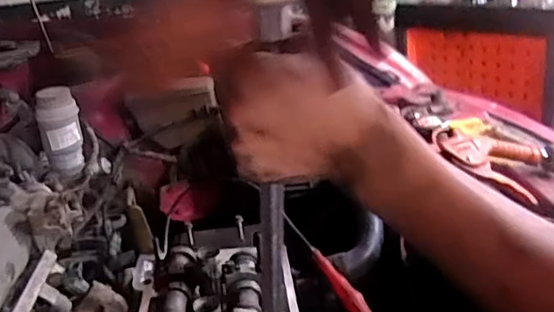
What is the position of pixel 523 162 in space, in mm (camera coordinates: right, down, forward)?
(262, 6, 624)

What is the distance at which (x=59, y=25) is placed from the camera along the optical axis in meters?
1.058

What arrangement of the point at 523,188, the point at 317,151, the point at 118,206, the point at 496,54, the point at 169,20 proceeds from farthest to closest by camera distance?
the point at 496,54 > the point at 169,20 > the point at 118,206 > the point at 523,188 > the point at 317,151

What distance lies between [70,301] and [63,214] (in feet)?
0.342

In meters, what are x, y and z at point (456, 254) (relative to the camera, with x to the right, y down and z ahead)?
(0.096, 0.052, 0.313)

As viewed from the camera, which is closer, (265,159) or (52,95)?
(265,159)

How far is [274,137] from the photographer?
0.332 metres

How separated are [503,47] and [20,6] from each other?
4.884ft

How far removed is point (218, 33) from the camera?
46.82 inches

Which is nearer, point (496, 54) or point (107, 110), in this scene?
point (107, 110)

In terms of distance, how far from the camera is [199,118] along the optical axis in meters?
0.963

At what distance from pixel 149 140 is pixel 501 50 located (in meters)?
0.898

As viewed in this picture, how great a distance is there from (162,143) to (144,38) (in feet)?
0.917

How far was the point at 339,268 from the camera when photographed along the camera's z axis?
0.649 m

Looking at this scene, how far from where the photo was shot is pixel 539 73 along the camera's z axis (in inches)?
55.19

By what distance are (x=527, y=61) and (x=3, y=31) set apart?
1.169 meters

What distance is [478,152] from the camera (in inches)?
23.45

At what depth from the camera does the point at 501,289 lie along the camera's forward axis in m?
0.308

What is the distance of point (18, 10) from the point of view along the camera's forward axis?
1829 mm

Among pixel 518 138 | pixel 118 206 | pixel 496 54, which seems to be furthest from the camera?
pixel 496 54

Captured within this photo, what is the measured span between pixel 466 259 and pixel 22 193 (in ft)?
1.636

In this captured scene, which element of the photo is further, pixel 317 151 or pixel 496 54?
pixel 496 54

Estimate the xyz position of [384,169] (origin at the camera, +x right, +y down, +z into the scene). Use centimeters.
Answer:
(6.0, 0.7, 32.2)
